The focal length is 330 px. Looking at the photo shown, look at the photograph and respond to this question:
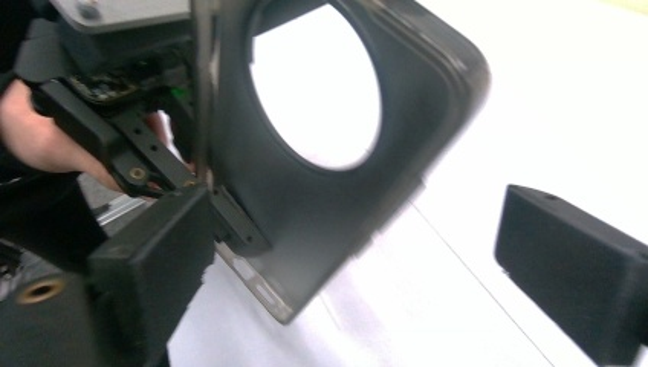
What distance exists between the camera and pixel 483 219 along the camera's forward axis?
0.766ft

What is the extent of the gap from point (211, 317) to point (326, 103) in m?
0.225

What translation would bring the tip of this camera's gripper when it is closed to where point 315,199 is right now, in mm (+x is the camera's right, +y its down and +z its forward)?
(-12, 0, 14)

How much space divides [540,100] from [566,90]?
0.078ft

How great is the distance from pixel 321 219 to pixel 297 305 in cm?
6.4

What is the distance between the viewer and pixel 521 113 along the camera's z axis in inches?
11.05

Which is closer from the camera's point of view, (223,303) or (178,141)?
(178,141)

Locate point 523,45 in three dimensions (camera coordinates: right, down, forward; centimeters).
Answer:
(20.1, -13.9, 33.1)

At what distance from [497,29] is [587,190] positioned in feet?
0.692

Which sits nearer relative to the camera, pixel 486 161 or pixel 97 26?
pixel 97 26

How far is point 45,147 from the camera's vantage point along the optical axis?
0.551 feet

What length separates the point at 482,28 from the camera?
0.361 metres

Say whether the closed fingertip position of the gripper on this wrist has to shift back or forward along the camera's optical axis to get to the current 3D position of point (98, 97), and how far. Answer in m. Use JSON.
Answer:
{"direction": "forward", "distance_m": 0.025}

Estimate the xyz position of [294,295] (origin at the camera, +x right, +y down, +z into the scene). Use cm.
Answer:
(-1.5, 5.7, 16.8)

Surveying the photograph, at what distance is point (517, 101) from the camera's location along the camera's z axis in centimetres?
29.0

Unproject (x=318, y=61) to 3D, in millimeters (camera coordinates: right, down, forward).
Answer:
(-6, -143, 392)

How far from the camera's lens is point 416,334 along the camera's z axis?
0.200 m

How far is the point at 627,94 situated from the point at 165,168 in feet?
1.137

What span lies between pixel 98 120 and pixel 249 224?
77 millimetres

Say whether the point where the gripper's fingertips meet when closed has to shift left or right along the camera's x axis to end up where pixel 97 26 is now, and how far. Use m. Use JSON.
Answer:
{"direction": "left", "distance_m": 0.081}

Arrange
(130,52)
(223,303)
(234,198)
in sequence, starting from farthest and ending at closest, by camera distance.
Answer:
(223,303) → (234,198) → (130,52)

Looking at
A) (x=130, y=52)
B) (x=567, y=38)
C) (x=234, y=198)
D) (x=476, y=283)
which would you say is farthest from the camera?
(x=567, y=38)

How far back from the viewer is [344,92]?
34.8cm

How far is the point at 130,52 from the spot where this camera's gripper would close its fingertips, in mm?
100

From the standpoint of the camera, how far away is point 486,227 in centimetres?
23.0

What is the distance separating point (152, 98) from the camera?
15.8cm

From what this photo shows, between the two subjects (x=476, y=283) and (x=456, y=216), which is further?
(x=456, y=216)
